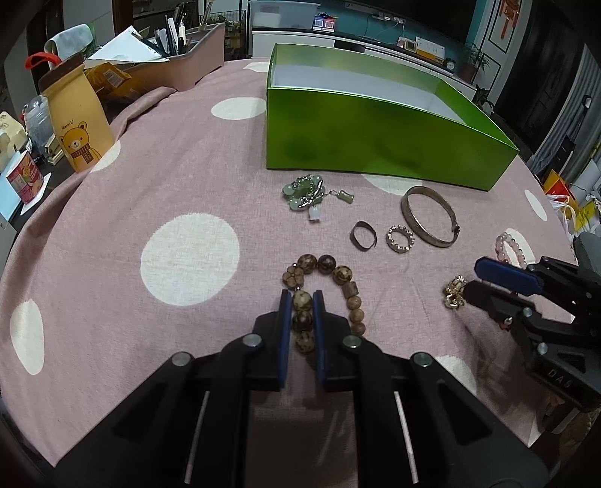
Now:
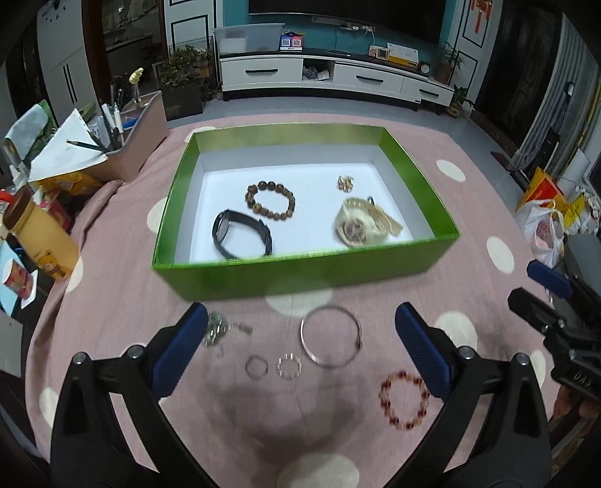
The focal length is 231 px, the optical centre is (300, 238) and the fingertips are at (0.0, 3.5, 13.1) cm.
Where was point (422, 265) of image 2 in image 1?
[487, 182]
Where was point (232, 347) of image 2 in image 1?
[331, 215]
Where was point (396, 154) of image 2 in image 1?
[454, 98]
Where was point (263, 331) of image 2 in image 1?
[364, 203]
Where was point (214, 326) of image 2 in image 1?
[310, 189]
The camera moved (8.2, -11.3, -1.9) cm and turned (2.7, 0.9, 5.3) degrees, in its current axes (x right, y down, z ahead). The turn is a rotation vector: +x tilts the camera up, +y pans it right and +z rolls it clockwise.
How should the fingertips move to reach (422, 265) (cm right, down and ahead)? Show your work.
Same point in image 1: (487, 182)
Lens distortion: too large to triangulate
Depth ≈ 22.7 cm
Right of the camera ≈ 13.4 cm
Down from the camera ≈ 3.0 cm
From the fingertips = (right, down, depth) − fingertips = (13.4, 3.0, 22.7) − (0.0, 3.5, 13.1) = (13.4, -0.5, 9.6) cm
Would the fingertips close on that exact spot? no
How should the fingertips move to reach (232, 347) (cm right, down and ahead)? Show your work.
Same point in image 1: (331, 215)
Lens distortion: too large to triangulate
Depth ≈ 19.1 cm
Right of the camera ≈ -6.3 cm
Down from the camera ≈ 10.1 cm
From the fingertips = (right, down, depth) − fingertips = (-6.3, 10.1, 19.1) − (0.0, 3.5, 13.1) = (-6.3, 6.6, 6.0) cm
Would the fingertips close on that exact spot? no
